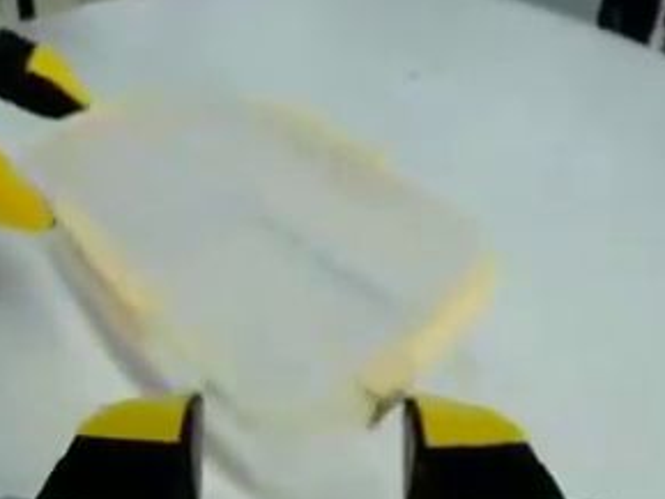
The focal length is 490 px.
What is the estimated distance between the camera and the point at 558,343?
0.22m

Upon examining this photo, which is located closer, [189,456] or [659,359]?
[189,456]

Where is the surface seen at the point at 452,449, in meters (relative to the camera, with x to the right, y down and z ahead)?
(0.024, 0.039, 0.088)

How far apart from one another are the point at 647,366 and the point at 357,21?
1.688 ft

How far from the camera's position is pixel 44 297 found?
0.20 meters

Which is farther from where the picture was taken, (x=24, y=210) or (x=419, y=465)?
(x=24, y=210)

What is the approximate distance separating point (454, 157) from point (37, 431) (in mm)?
298

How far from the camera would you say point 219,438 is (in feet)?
0.56

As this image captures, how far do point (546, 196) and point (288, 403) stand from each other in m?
0.23

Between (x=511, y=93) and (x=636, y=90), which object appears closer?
(x=511, y=93)

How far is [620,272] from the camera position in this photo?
0.845 feet

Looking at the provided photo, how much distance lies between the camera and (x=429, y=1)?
0.69 metres

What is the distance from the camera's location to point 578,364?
20.9 centimetres

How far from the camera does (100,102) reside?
35.1cm

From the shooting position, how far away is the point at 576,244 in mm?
273

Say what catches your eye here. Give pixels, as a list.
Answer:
- container (263, 251)

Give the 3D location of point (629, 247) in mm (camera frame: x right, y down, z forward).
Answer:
(192, 4, 275)

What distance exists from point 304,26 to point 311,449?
1.617 feet
